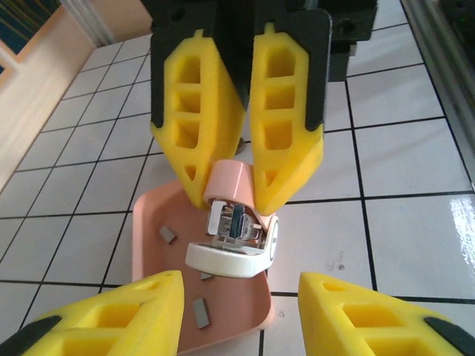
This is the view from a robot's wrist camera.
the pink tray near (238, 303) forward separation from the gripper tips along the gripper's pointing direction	13.3 cm
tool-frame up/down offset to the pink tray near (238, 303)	16.3 cm down
